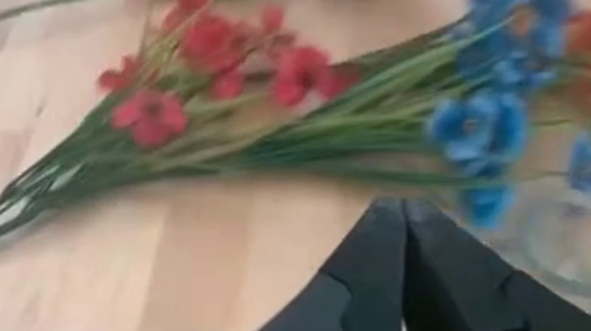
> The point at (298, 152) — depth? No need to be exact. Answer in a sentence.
Along the camera's viewing axis, the point at (298, 152) is 319 mm out.
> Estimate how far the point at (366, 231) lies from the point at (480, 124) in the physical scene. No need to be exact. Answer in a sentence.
The point at (480, 124) and the point at (366, 231) are 214 mm apart.
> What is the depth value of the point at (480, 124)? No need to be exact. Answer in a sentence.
The point at (480, 124) lies at roughly 283 mm from the camera.
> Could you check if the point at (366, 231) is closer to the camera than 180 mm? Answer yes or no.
yes
